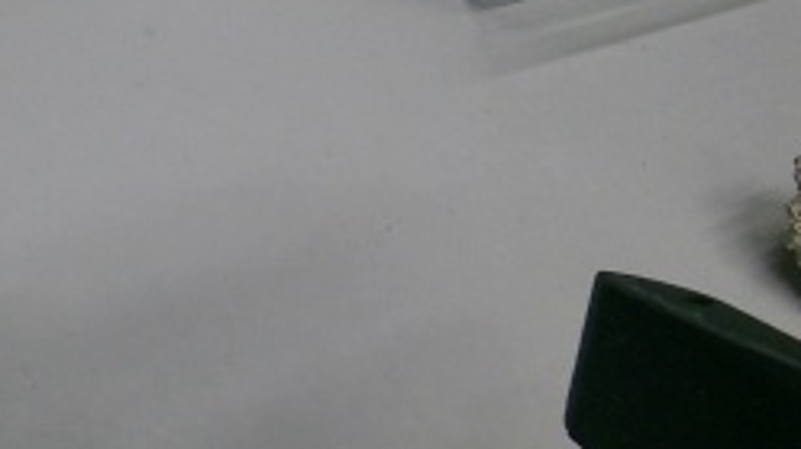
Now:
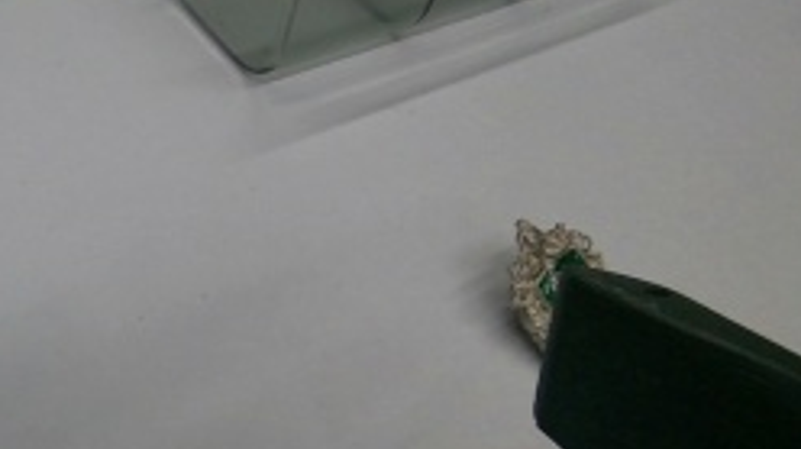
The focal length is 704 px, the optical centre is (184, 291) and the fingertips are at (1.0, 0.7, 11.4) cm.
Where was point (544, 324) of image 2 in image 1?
out of view
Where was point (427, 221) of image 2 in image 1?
[674, 158]
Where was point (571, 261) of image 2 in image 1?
out of view
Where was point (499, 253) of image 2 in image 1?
[757, 195]
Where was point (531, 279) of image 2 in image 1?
out of view
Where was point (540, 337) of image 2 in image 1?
out of view
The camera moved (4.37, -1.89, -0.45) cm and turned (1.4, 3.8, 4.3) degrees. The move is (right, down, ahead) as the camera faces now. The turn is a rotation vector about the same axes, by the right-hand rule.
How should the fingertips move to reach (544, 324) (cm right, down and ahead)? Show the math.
Match in image 1: out of view, so can't triangulate
Depth by eye ≈ 16.5 cm
Right of the camera = (x − centre x) × depth ÷ focal length = (544 − 184) × 16.5 ÷ 704 = 8.4 cm
Down from the camera = (y − centre y) × depth ÷ focal length = (324 − 291) × 16.5 ÷ 704 = 0.8 cm
From the fingertips = (right, down, depth) − fingertips = (8.4, 0.8, 16.5) − (1.0, 0.7, 11.4) = (7.4, 0.1, 5.1) cm
Is that point where the fingertips would close? no
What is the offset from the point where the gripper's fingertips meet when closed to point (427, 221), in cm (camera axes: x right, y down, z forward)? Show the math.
Match in image 1: (674, 158)
Lens distortion: small
Without the rotation = (674, 158) rotated by (-1.4, -3.8, -4.3) degrees = (596, 148)
Shift in x = 596 − 427 = 169 px
Pixels from centre = 596 − 184 = 412 px
Depth = (focal length × move right − pixels from centre × move ahead) ÷ shift = (704 × 4.37 − 412 × (-0.45)) ÷ 169 = (3076.48 − (-185.4)) ÷ 169 = 3261.88 ÷ 169 = 19.3 cm
Right of the camera = (x − centre x) × depth ÷ focal length = (427 − 184) × 19.3 ÷ 704 = 6.7 cm
Down from the camera = (y − centre y) × depth ÷ focal length = (221 − 291) × 19.3 ÷ 704 = -1.9 cm
From the fingertips = (right, down, depth) − fingertips = (6.7, -1.9, 19.3) − (1.0, 0.7, 11.4) = (5.7, -2.6, 7.9) cm
Is that point where the fingertips would close? no
